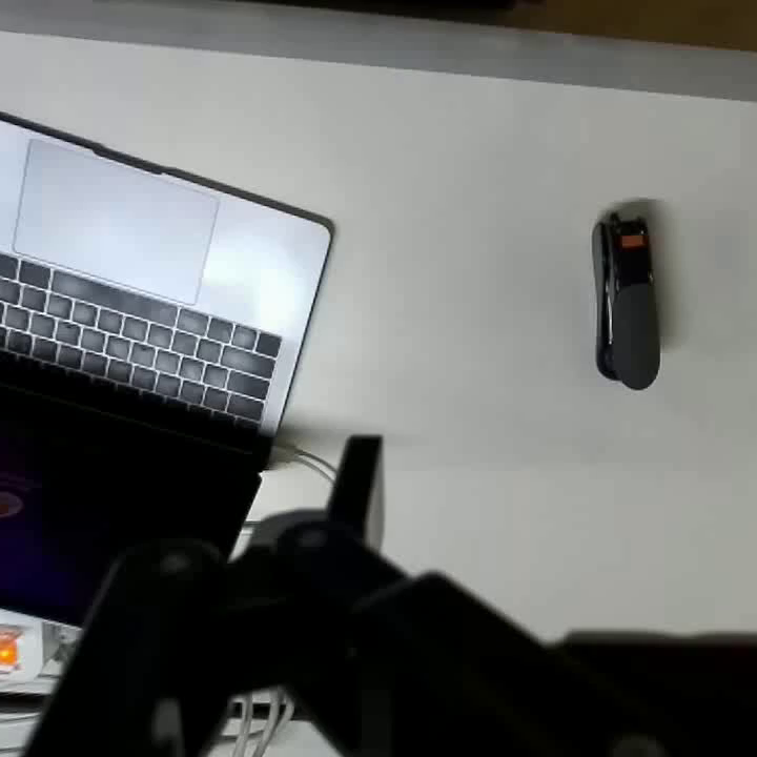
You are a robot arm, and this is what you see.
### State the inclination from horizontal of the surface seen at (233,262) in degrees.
approx. 1 deg

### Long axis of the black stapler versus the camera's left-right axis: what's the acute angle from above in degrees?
approx. 83 deg

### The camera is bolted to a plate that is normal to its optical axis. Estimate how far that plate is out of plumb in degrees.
approx. 72 deg

